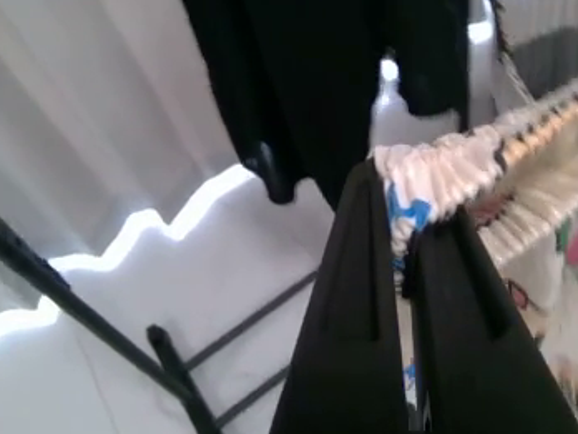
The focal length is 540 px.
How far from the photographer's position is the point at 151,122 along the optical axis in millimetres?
1136

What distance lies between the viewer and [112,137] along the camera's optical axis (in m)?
1.111

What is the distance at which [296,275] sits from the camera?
1214mm

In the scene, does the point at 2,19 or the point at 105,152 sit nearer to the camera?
the point at 2,19

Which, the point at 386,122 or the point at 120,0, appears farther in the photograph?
the point at 386,122

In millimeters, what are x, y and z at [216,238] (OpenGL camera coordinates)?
(-167, -49, -1294)

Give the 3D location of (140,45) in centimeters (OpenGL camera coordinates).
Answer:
(-27.8, 32.3, -102.8)

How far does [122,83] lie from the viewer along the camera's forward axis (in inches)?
41.53

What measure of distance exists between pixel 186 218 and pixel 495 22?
820 mm

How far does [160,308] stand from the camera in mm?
1226

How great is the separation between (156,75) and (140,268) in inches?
17.83

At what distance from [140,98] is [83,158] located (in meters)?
0.174

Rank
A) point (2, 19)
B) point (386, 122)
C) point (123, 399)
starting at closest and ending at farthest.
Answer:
1. point (2, 19)
2. point (123, 399)
3. point (386, 122)

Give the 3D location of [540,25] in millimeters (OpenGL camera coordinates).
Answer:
(527, 401, -1061)

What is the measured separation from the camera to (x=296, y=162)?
838 mm

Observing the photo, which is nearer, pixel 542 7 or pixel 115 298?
pixel 542 7

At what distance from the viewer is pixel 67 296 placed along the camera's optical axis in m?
0.742

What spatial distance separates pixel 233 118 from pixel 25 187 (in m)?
0.530

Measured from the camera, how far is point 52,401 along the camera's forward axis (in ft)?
3.763

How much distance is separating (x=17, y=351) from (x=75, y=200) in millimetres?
351

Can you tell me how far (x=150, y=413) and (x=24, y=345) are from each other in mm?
343

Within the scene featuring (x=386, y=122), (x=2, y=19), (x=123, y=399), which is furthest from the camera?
(x=386, y=122)

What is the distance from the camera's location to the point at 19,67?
0.969 meters
